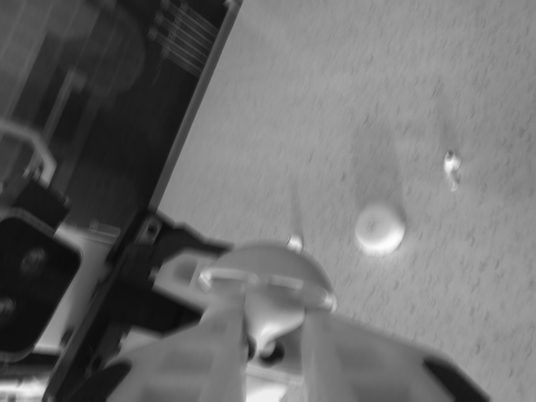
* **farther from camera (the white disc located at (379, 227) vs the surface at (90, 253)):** The white disc located at (379, 227).
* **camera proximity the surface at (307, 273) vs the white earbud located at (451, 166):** The surface at (307, 273).
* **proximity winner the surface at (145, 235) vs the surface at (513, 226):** The surface at (145, 235).
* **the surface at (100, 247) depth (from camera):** 16.4 centimeters.
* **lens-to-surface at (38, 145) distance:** 64.1 centimeters.
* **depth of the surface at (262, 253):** 10.7 centimeters.
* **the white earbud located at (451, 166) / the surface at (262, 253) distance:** 24.7 centimeters.
